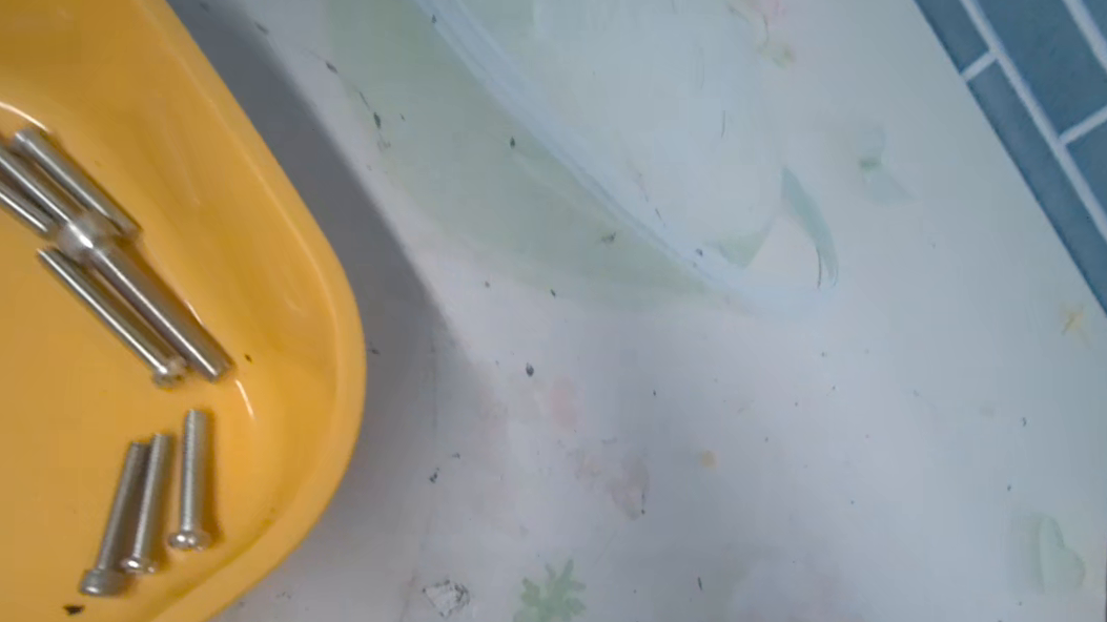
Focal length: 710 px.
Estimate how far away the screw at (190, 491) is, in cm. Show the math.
Real size: about 3.5 cm
Endpoints: (190, 410), (190, 550)
Size in pixels = 550 - 410 = 140 px
Distance from the camera = focal length * real size / size in pixels = 710 * 3.5 / 140 = 17.8 cm
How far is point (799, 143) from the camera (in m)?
0.344
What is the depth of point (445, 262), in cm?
24.1
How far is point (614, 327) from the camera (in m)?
0.264
